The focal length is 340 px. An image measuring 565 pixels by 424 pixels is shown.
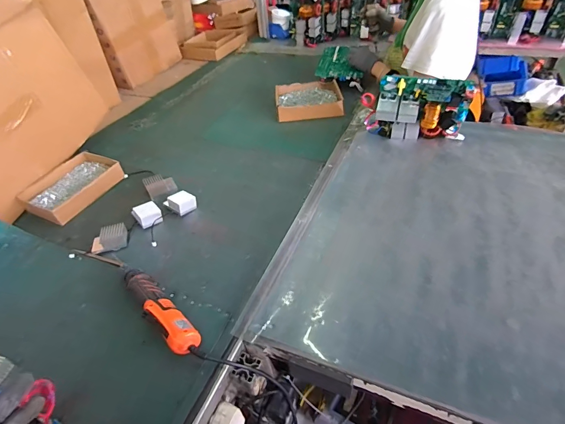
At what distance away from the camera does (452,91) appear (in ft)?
2.832

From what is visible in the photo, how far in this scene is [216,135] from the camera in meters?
1.088

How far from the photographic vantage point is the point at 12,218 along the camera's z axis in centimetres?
83.1

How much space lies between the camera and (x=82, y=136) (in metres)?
0.975

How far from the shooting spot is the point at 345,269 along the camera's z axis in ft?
2.136

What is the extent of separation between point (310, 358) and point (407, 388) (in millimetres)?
142

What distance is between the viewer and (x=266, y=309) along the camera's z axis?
1.930 ft

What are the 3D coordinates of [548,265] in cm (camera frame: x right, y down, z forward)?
(47.8, 9.5, 61.6)

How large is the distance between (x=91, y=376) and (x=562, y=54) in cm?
201.4

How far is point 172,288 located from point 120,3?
120.5 cm

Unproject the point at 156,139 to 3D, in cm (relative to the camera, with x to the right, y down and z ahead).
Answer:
(-39.2, -22.6, 106.9)

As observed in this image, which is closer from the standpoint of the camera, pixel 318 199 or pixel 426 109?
pixel 318 199

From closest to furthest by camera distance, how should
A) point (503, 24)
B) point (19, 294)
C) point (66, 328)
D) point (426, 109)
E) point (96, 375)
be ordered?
point (96, 375) → point (66, 328) → point (19, 294) → point (426, 109) → point (503, 24)

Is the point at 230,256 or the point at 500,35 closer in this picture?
the point at 230,256

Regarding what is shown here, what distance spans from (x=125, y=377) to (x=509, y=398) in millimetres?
550

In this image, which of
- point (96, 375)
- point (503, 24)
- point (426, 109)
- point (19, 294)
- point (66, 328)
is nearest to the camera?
point (96, 375)

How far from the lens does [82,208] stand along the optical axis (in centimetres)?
84.2

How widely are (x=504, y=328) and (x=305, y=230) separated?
0.377 meters

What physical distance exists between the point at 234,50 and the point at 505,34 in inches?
48.41

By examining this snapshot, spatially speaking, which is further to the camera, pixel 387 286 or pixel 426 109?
pixel 426 109

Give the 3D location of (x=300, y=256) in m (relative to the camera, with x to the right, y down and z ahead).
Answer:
(0.035, 0.086, 0.669)

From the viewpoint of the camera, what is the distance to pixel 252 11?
71.43 inches

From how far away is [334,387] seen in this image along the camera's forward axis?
51.7cm
